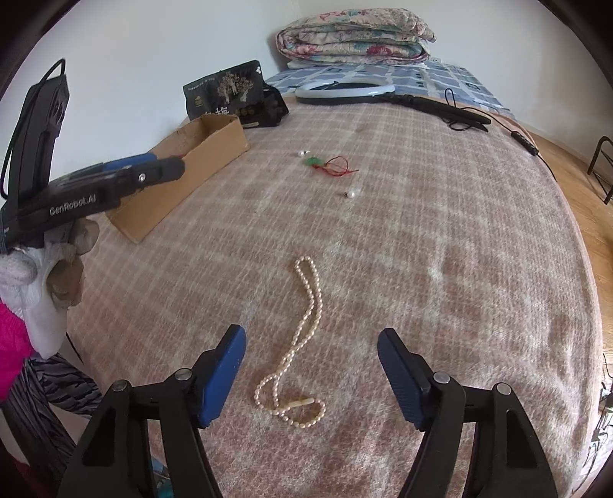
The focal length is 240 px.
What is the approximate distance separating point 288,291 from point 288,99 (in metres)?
0.551

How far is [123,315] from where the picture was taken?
22.5cm

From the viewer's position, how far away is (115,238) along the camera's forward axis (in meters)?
0.325

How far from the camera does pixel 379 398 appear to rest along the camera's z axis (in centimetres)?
13.9

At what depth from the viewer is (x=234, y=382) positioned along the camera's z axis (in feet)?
0.540

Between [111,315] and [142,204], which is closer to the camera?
[111,315]

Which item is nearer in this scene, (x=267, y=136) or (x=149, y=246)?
(x=149, y=246)

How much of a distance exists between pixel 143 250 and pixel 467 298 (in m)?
0.393

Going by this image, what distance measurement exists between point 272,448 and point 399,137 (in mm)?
412

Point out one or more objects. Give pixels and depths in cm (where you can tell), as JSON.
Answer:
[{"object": "pearl necklace", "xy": [303, 337]}, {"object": "blanket", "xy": [460, 267], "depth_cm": 17.7}, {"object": "small clasp", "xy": [301, 402], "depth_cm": 14.7}]

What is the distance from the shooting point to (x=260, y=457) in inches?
5.05

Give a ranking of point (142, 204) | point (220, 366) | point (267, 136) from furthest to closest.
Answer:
point (267, 136) → point (142, 204) → point (220, 366)

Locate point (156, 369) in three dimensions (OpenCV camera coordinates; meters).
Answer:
(-0.148, 0.100, 0.180)

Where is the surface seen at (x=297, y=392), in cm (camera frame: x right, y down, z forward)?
(-0.8, 9.0, 15.3)

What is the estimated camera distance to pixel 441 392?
0.202ft

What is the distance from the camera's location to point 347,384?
15.0 centimetres

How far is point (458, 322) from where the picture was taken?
153 mm

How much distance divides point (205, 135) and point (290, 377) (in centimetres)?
49.7
